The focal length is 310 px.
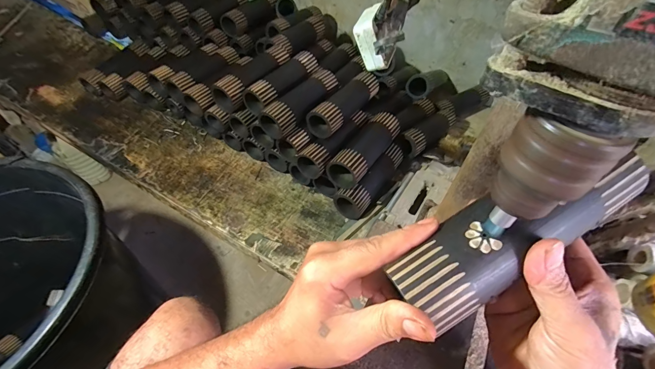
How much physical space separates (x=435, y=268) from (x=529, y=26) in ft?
0.457

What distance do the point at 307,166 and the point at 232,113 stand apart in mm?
176

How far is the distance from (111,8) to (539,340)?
43.69 inches

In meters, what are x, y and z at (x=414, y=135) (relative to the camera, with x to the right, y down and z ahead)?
(0.173, -0.098, 0.621)

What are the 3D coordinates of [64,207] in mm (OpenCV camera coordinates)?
(-639, 57, 740)

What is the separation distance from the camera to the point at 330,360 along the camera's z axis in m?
0.201

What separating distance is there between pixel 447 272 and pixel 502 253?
36 millimetres

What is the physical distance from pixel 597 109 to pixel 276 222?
0.477 metres

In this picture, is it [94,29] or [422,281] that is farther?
[94,29]

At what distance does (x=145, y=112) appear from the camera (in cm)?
68.7

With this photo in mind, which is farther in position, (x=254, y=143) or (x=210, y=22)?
(x=210, y=22)

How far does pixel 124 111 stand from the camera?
697 mm

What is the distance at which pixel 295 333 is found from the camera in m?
0.213

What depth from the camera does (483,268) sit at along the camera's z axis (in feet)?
0.622

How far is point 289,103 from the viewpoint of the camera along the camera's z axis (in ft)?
1.742

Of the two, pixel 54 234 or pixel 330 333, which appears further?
pixel 54 234

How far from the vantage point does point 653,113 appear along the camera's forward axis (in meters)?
0.103

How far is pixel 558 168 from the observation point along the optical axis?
0.453 ft

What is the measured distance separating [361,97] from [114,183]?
1.109m

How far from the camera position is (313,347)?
0.207 metres

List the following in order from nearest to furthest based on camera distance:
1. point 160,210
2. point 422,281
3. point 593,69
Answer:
1. point 593,69
2. point 422,281
3. point 160,210

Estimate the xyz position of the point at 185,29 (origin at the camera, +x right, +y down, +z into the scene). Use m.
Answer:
(-0.348, -0.378, 0.752)

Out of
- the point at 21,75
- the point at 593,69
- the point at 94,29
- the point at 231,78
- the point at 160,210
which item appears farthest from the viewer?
the point at 160,210
